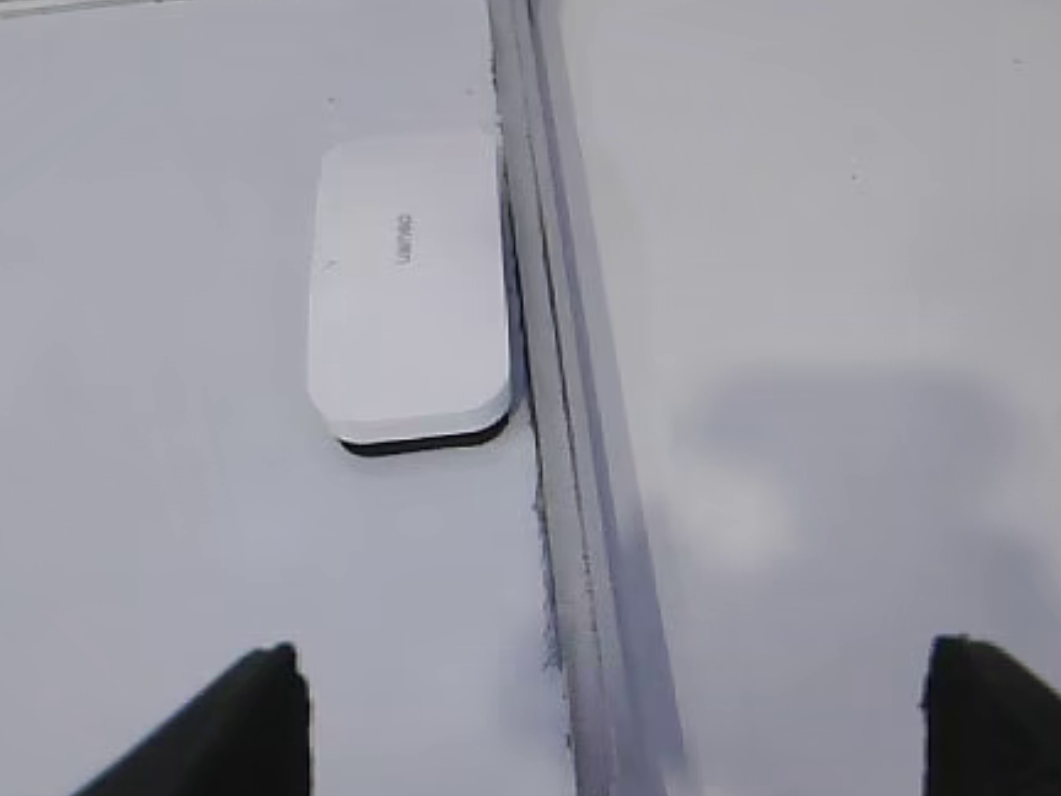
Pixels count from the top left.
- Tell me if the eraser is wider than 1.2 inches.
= yes
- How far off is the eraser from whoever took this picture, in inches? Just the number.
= 14.8
